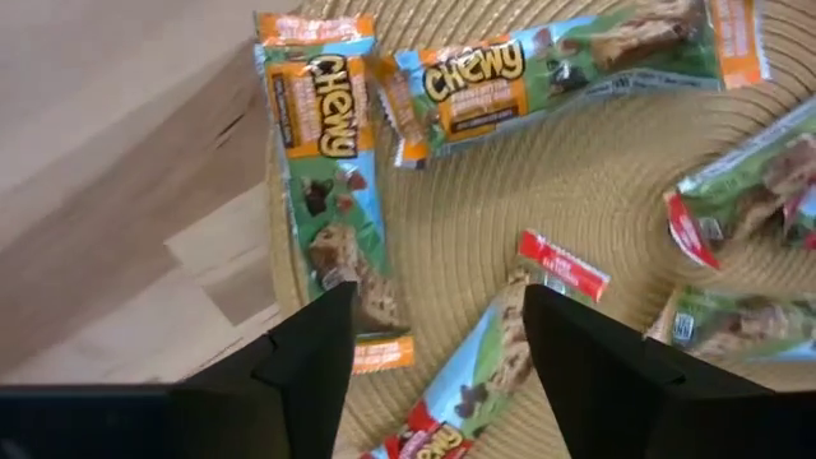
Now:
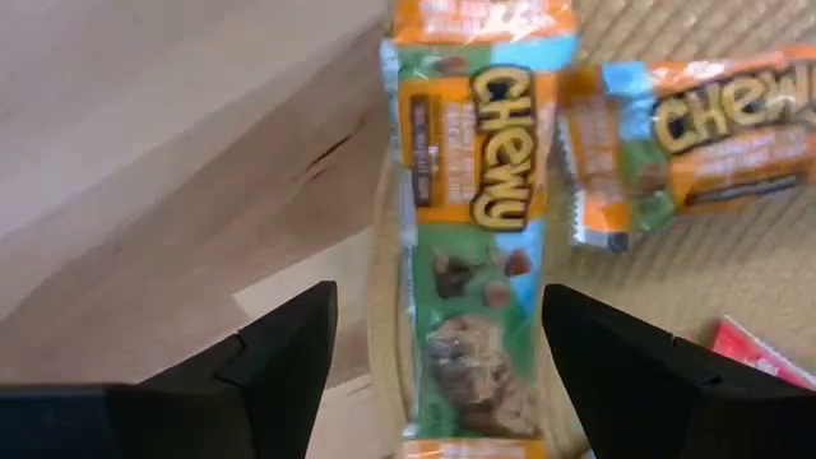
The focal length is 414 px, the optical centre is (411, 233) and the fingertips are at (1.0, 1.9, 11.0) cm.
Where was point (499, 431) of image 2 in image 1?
[371, 322]
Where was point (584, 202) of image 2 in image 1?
[403, 144]
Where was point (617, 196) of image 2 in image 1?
[420, 136]
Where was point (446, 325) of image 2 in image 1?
[318, 236]
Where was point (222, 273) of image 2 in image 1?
[156, 224]
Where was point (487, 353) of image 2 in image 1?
[348, 252]
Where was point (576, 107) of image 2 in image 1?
[389, 84]
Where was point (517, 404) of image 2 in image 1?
[378, 296]
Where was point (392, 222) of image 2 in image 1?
[276, 172]
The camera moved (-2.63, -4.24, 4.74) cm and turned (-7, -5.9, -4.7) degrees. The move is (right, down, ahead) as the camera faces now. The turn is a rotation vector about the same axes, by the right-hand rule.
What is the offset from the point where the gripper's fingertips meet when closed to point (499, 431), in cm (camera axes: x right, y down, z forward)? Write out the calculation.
In image 1: (371, 322)
Lens distortion: small
Without the rotation = (371, 322) rotated by (7, 5.9, 4.7) degrees = (409, 268)
Shift in y = 268 - 431 = -163 px
Pixels from centre = 268 - 233 = 35 px
Depth = (focal length × move down - pixels from centre × move ahead) / shift = (414 × (-4.24) - 35 × 4.74) / (-163) = (-1755.36 - 165.9) / (-163) = -1921.26 / (-163) = 11.8 cm
Right of the camera = (x - centre x) × depth / focal length = (499 - 411) × 11.8 / 414 = 2.5 cm
Down from the camera = (y - centre y) × depth / focal length = (431 - 233) × 11.8 / 414 = 5.6 cm
Offset = (right, down, depth) - fingertips = (2.5, 5.6, 11.8) - (1.0, 1.9, 11.0) = (1.5, 3.7, 0.8) cm
Is that point where the fingertips would close? no
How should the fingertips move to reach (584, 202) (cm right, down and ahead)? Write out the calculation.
In image 1: (403, 144)
Lens distortion: small
Without the rotation = (403, 144) rotated by (7, 5.9, 4.7) degrees = (456, 90)
Shift in x = 456 - 584 = -128 px
Pixels from centre = 456 - 411 = 45 px
Depth = (focal length × move right - pixels from centre × move ahead) / shift = (414 × (-2.63) - 45 × 4.74) / (-128) = (-1088.82 - 213.3) / (-128) = -1302.12 / (-128) = 10.2 cm
Right of the camera = (x - centre x) × depth / focal length = (584 - 411) × 10.2 / 414 = 4.3 cm
Down from the camera = (y - centre y) × depth / focal length = (202 - 233) × 10.2 / 414 = -0.8 cm
Offset = (right, down, depth) - fingertips = (4.3, -0.8, 10.2) - (1.0, 1.9, 11.0) = (3.3, -2.7, -0.8) cm
Is that point where the fingertips would close? no
